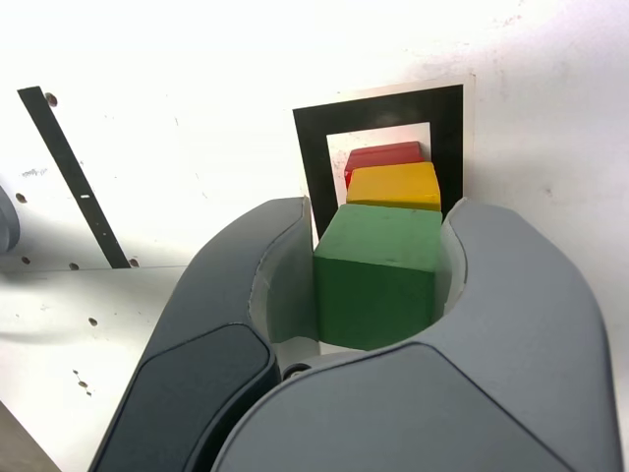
The camera is separated from the red cube @ x=383, y=155 by 0.217 metres.
The camera is separated from the spot at x=470, y=333 by 0.063 metres.
The camera is separated from the spot at x=254, y=107 by 0.237 metres.
The camera is separated from the spot at x=262, y=104 by 0.235 metres.
The camera is separated from the spot at x=18, y=382 by 0.468 metres.
The camera is separated from the spot at x=128, y=92 by 0.248 metres.
Of the two, the spot at x=28, y=236 and the spot at x=523, y=309, the one nearest the camera is the spot at x=523, y=309.
